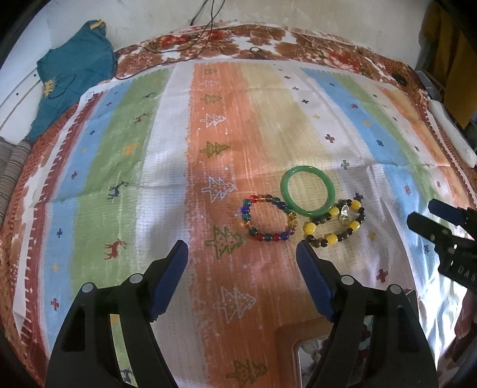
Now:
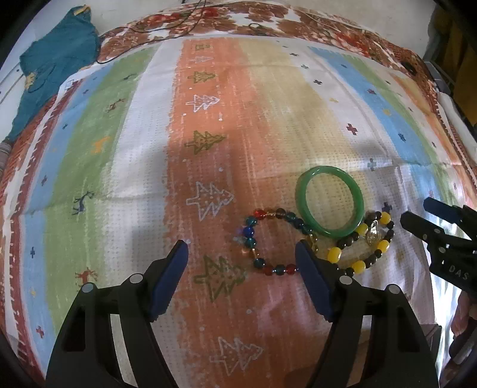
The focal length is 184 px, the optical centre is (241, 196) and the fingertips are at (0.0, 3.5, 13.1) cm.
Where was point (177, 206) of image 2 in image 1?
[195, 192]
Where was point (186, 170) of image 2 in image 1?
[202, 169]
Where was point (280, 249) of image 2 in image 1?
[269, 223]
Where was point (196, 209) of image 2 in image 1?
[208, 195]
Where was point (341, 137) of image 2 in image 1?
[319, 145]
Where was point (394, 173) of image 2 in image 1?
[366, 171]
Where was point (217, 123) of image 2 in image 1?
[224, 136]
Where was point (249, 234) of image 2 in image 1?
[246, 211]
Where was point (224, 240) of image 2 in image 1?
[228, 215]
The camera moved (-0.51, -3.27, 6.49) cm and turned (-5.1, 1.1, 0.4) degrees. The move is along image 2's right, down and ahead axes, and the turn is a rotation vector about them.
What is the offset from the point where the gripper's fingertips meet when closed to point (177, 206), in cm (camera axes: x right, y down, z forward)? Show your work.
In image 1: (195, 192)
Lens distortion: small
Corrected for the turn = (195, 192) rotated by (5.1, -1.1, -0.4) degrees = (191, 176)
Disparity in y = 176 − 206 = -30 px
Pixels from centre = 176 − 196 = -20 px
Depth = (focal length × move down − pixels from centre × move ahead) / disparity = (184 × (-3.27) − (-20) × 6.49) / (-30) = (-601.68 − (-129.8)) / (-30) = -471.88 / (-30) = 15.7 cm
Right of the camera ≈ -5.7 cm
Down from the camera ≈ 0.8 cm
Offset = (right, down, depth) − fingertips = (-5.7, 0.8, 15.7) − (0.0, 3.5, 13.1) = (-5.7, -2.7, 2.6) cm
Would closing now pinch that exact spot? no
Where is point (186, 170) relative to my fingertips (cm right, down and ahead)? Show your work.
In image 1: (202, 169)
Lens distortion: small
Corrected for the turn = (202, 169) rotated by (5.1, -1.1, -0.4) degrees = (197, 152)
Disparity in y = 152 − 170 = -18 px
Pixels from centre = 152 − 196 = -44 px
Depth = (focal length × move down − pixels from centre × move ahead) / disparity = (184 × (-3.27) − (-44) × 6.49) / (-18) = (-601.68 − (-285.56)) / (-18) = -316.12 / (-18) = 17.6 cm
Right of the camera ≈ -5.5 cm
Down from the camera ≈ -2.6 cm
Offset = (right, down, depth) − fingertips = (-5.5, -2.6, 17.6) − (0.0, 3.5, 13.1) = (-5.5, -6.1, 4.5) cm
Would closing now pinch that exact spot? no
